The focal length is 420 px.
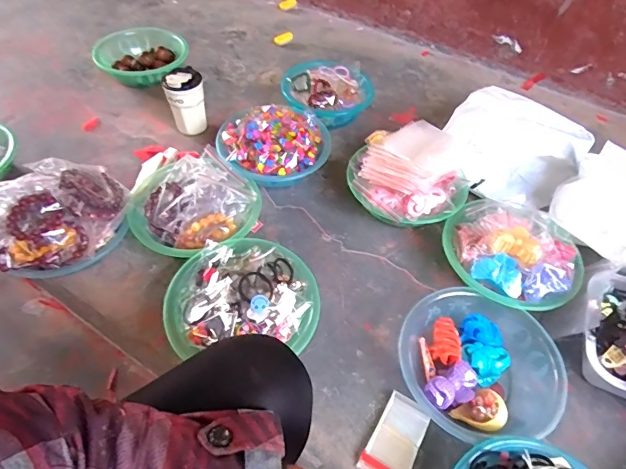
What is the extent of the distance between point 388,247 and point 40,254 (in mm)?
614

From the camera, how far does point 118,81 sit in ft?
3.630

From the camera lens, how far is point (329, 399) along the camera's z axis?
2.151 ft

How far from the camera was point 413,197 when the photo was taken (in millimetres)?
772

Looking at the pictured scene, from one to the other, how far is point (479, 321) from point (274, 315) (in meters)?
0.326

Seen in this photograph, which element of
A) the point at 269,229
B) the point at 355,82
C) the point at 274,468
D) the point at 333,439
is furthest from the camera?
the point at 355,82

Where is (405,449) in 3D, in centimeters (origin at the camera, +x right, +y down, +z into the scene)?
(13.3, 30.9, 60.6)

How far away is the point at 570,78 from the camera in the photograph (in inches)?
46.12

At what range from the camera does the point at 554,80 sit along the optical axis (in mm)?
1194

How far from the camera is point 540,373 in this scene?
0.651 metres

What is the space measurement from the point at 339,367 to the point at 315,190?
394mm

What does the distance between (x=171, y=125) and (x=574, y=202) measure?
93.1 centimetres

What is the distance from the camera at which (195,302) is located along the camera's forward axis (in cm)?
69.5

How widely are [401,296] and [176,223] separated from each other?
428mm

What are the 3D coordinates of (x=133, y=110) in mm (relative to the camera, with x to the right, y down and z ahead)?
(-487, -336, 1147)

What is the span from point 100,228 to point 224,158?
26.6 cm

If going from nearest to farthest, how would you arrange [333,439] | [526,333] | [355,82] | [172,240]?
1. [333,439]
2. [526,333]
3. [172,240]
4. [355,82]

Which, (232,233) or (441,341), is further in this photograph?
(232,233)

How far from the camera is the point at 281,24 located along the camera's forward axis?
1382 millimetres

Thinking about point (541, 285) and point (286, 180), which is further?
point (286, 180)

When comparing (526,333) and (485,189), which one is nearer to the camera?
(526,333)

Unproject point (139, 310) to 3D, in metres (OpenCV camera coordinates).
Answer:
(-0.297, 0.130, 0.722)

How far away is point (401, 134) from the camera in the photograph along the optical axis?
2.806 ft
